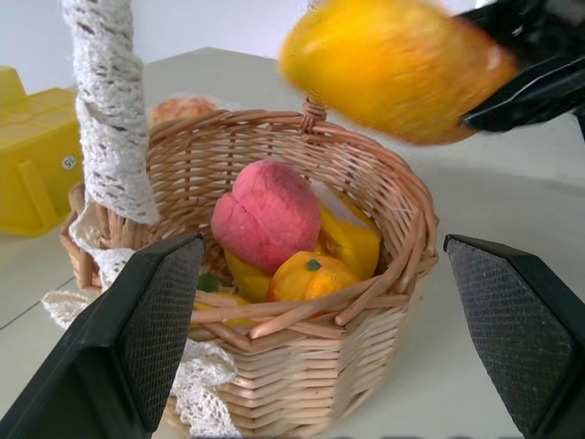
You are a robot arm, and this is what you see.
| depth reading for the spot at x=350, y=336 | 13.6 centimeters |
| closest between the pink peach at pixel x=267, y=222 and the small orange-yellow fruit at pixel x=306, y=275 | the small orange-yellow fruit |
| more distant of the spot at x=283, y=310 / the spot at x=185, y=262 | the spot at x=283, y=310 |
